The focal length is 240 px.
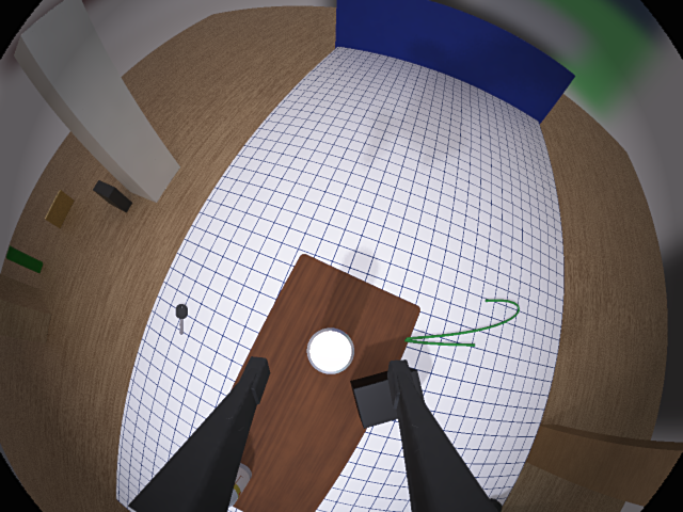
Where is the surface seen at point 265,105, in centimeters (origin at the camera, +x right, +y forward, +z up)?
(-56.1, 150.4, 110.9)

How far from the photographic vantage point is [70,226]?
113.4cm

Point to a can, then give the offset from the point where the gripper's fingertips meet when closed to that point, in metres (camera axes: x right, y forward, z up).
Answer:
(330,351), offset (-0.004, 0.127, -0.041)

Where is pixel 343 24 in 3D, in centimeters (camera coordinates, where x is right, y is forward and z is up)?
(0.6, 62.0, 86.2)

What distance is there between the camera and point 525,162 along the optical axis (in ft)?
1.819

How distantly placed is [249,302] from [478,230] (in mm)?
476

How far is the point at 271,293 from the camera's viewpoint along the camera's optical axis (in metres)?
0.407

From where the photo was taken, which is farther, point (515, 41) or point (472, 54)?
point (472, 54)

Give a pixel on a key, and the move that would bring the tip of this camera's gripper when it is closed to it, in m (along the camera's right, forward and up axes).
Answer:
(181, 315), offset (-0.289, 0.252, -0.046)

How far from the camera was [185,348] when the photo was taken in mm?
364

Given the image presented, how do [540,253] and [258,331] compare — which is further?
[540,253]

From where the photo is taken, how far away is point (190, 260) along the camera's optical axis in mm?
419

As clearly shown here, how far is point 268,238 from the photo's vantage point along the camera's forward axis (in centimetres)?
44.0

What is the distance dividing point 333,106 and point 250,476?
0.851 metres

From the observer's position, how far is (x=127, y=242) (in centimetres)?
111.5

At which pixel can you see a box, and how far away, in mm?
(377,398), 295 mm

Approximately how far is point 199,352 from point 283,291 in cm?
19.6

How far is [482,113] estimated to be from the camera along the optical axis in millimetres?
616

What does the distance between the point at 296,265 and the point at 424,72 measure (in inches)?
32.47

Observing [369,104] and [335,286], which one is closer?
[335,286]
